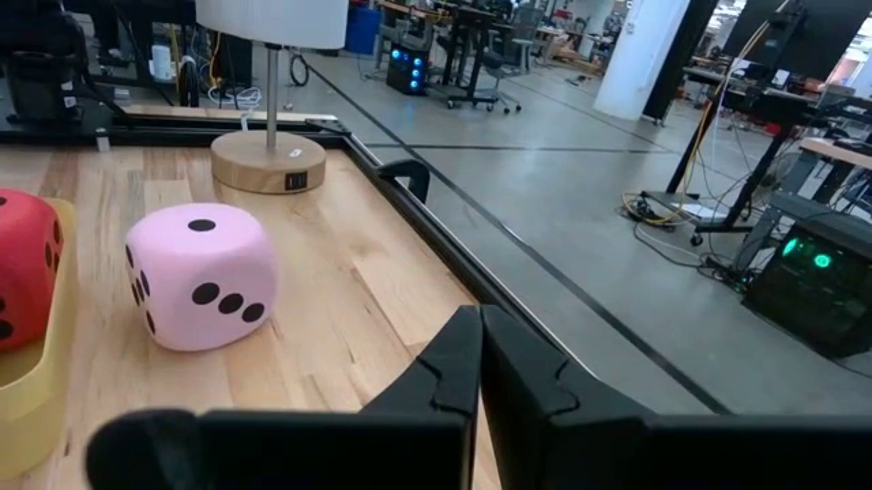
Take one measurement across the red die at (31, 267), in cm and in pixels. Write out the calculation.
Real size ≈ 9.0 cm
Opposite edges: (31, 196), (31, 340)
Size in the image = 340 − 196 = 144 px
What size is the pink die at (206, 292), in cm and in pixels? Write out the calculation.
Real size ≈ 10.3 cm
Opposite edges: (191, 205), (217, 347)
Size in the image = √((217 − 191)² + (347 − 205)²) = 144 px
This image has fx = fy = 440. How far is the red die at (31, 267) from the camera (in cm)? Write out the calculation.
Depth = focal length × real size / size in the image = 440 × 9.0 / 144 = 27.5 cm
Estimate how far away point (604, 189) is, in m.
3.385
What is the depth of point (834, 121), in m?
2.422
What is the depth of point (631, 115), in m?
5.065
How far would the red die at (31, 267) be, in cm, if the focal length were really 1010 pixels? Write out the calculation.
Depth = focal length × real size / size in the image = 1010 × 9.0 / 144 = 63.1 cm
